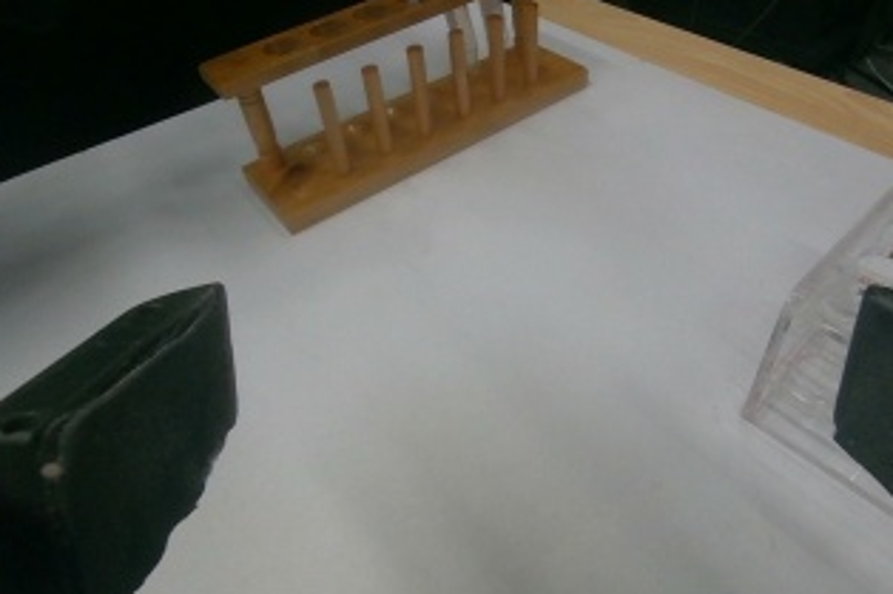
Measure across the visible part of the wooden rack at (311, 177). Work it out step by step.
Real span: about 20.1 cm
Opposite edges: (257, 144), (536, 23)
Apparent span = sqrt((536 - 257)^2 + (144 - 23)^2) = 304 px
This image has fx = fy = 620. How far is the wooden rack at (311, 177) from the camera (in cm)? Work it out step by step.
Depth = focal length * real span / apparent span = 620 * 20.1 / 304 = 41.0 cm
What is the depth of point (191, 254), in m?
0.36
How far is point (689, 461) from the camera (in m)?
0.24
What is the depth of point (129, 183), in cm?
41.7
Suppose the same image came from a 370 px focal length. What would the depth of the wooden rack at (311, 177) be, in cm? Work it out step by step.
Depth = focal length * real span / apparent span = 370 * 20.1 / 304 = 24.5 cm
